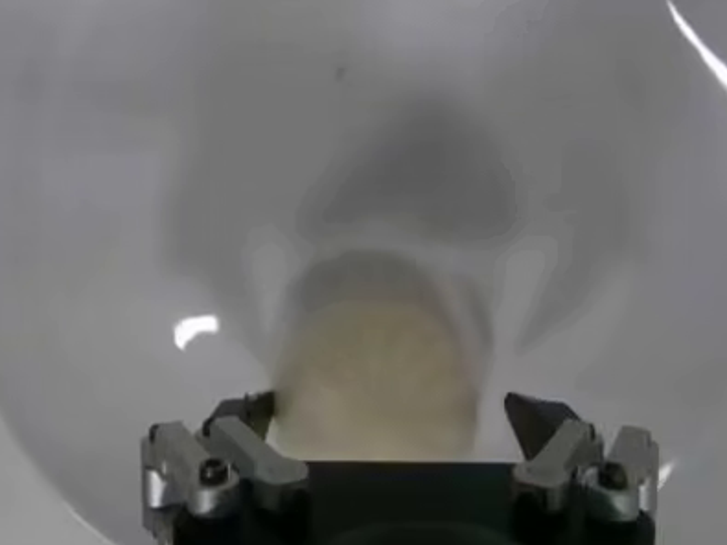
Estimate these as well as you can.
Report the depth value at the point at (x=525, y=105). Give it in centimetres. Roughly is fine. Approx. 24cm
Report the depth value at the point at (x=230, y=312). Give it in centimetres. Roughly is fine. Approx. 24cm
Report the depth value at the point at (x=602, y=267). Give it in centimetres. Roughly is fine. Approx. 25cm
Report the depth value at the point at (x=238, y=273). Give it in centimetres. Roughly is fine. Approx. 24cm
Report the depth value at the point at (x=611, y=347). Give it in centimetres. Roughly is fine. Approx. 26cm
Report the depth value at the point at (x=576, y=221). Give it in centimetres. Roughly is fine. Approx. 25cm
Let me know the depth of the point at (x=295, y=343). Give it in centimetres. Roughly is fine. Approx. 24cm
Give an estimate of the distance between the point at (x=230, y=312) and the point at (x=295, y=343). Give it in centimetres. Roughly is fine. Approx. 3cm
